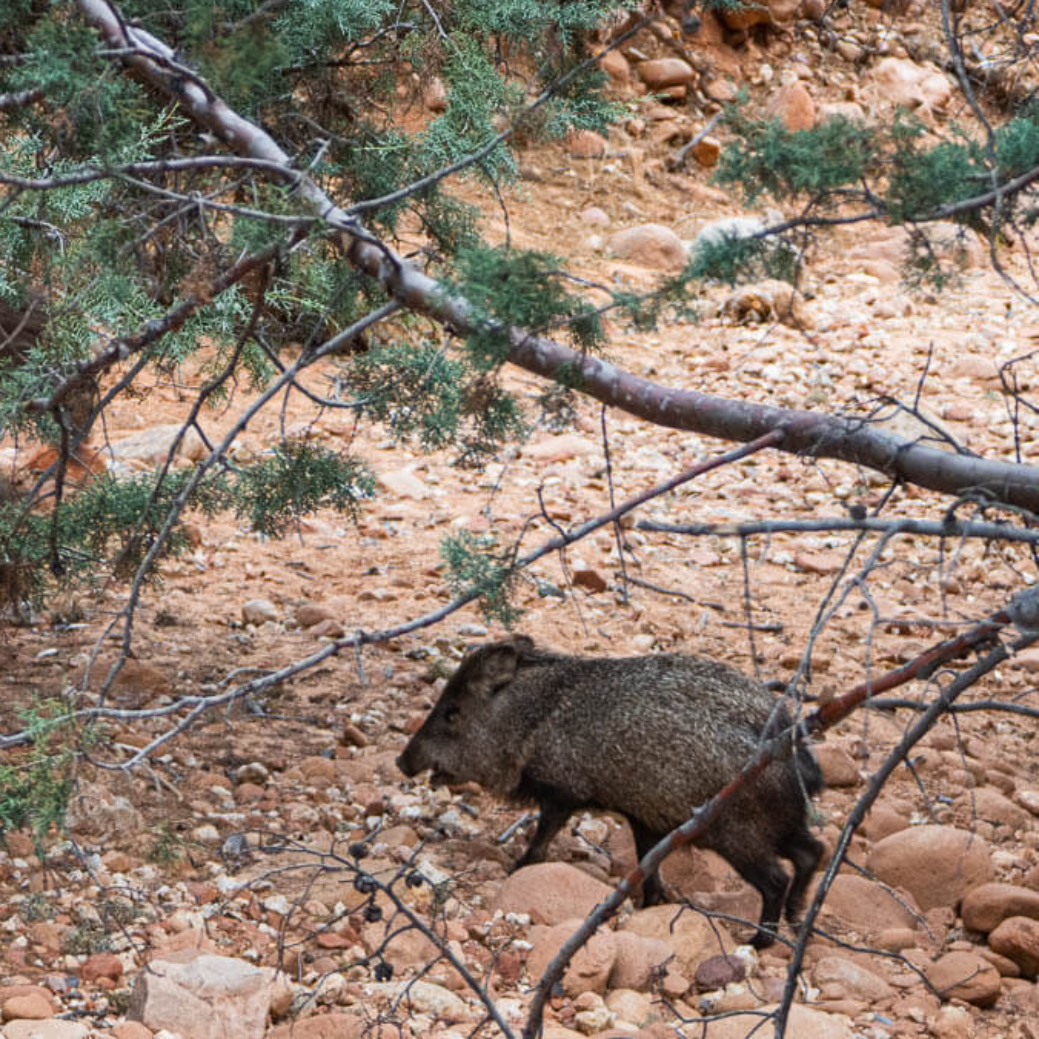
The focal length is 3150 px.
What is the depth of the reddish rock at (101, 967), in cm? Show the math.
Endpoints: (79, 969), (124, 967)
True size ≈ 12.5 cm
Size in the image = sqrt((124 - 79)^2 + (969 - 967)^2) = 45 px
Distance from the camera = focal length * true size / size in the image = 3150 * 12.5 / 45 = 875.0 cm
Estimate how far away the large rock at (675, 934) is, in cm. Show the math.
Endpoints: (622, 925), (735, 946)
True size ≈ 33.8 cm
Size in the image = sqrt((735 - 622)^2 + (946 - 925)^2) = 115 px
Distance from the camera = focal length * true size / size in the image = 3150 * 33.8 / 115 = 925.8 cm
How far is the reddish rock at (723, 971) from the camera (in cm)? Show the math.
Endpoints: (692, 983), (745, 963)
True size ≈ 15.7 cm
Size in the image = sqrt((745 - 692)^2 + (983 - 963)^2) = 57 px
Distance from the camera = focal length * true size / size in the image = 3150 * 15.7 / 57 = 867.6 cm
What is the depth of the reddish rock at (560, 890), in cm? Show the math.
Endpoints: (507, 877), (592, 910)
True size ≈ 27.6 cm
Size in the image = sqrt((592 - 507)^2 + (910 - 877)^2) = 91 px
Distance from the camera = focal length * true size / size in the image = 3150 * 27.6 / 91 = 955.4 cm
